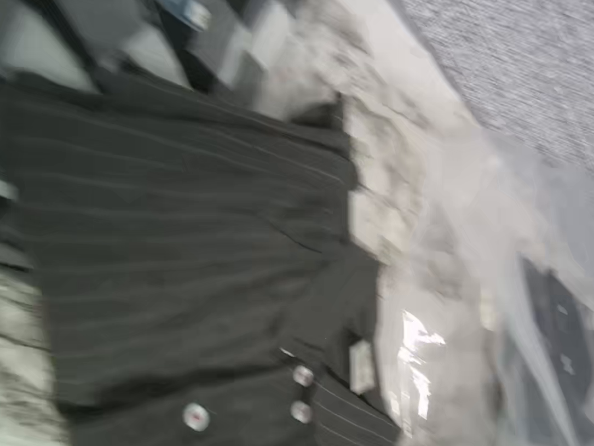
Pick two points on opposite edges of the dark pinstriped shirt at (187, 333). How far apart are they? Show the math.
Real size ~ 24.0 cm
Edge pixels: (53, 364), (375, 291)
Apparent size = sqrt((375 - 53)**2 + (364 - 291)**2) = 330 px
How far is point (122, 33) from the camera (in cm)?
19.8
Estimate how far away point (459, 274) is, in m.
0.43
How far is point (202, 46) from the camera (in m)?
0.23
